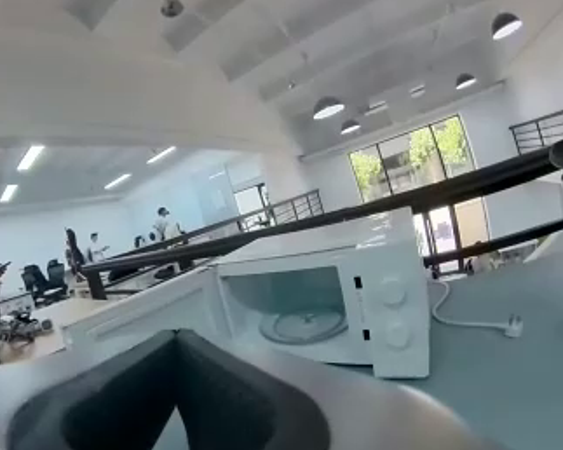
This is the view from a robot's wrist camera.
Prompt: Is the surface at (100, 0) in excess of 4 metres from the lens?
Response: no

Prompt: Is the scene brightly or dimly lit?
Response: The scene is brightly lit, with daylight from the large window and several ceiling lamps.

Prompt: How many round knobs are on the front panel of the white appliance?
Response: There are two round knobs on the front panel.

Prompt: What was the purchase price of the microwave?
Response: The photo cannot tell that.

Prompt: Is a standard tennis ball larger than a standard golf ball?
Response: Yes, a standard tennis ball is larger than a standard golf ball.

